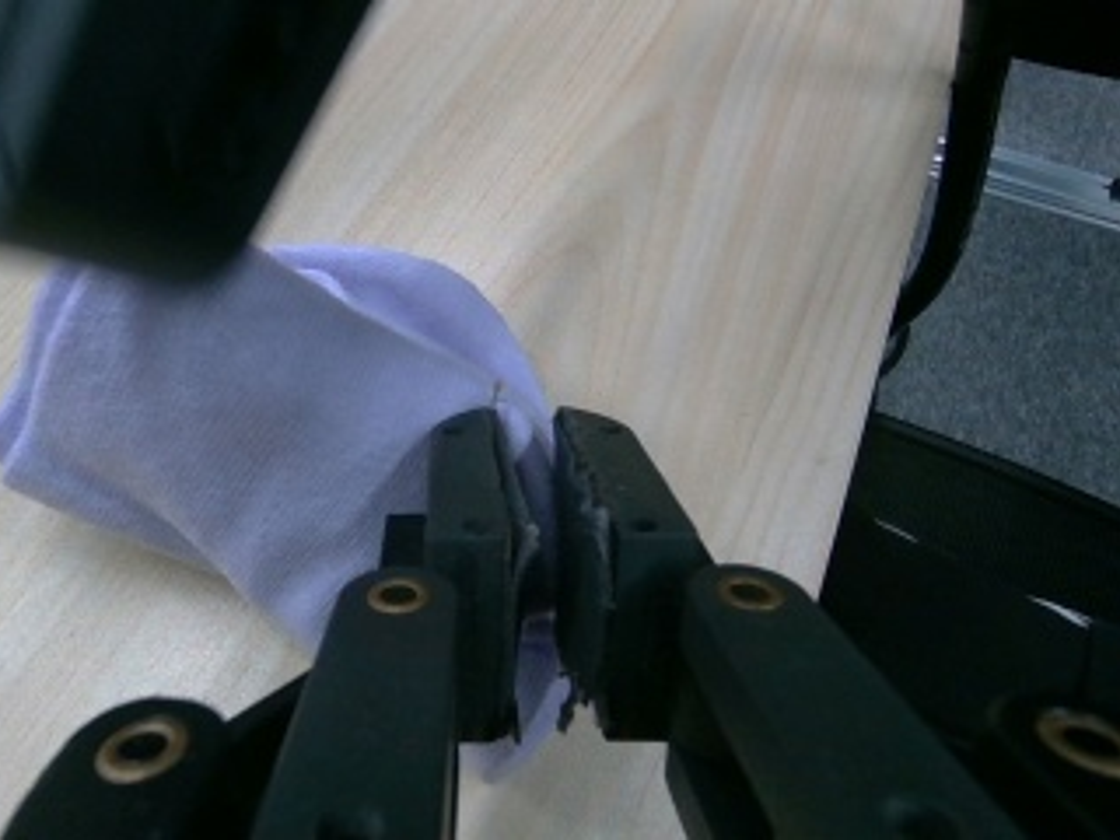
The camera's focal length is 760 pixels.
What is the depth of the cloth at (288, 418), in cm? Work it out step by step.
Actual span ~ 5.0 cm
Opposite edges: (207, 568), (379, 251)
Span in the image = sqrt((379 - 207)**2 + (568 - 251)**2) = 361 px
Depth = focal length * actual span / span in the image = 760 * 5.0 / 361 = 10.5 cm
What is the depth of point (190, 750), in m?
0.055
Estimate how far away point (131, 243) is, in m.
0.068
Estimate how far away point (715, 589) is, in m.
0.068
